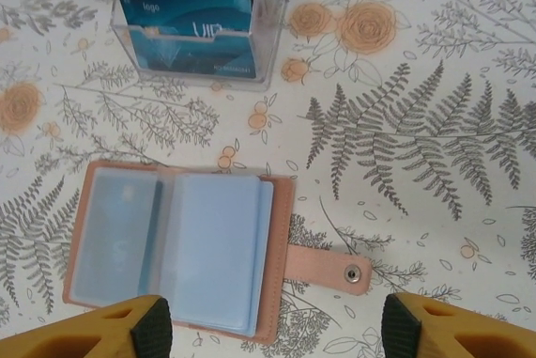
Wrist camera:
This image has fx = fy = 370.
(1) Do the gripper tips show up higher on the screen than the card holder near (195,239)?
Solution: No.
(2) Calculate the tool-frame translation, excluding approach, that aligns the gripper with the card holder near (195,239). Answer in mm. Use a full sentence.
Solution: The in-plane displacement from the gripper axis to the card holder near (195,239) amounts to 53 mm to the left and 72 mm down.
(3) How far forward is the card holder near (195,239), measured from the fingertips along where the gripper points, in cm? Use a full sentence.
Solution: The remaining forward travel before the fingers are even with the card holder near (195,239) is 13.2 cm.
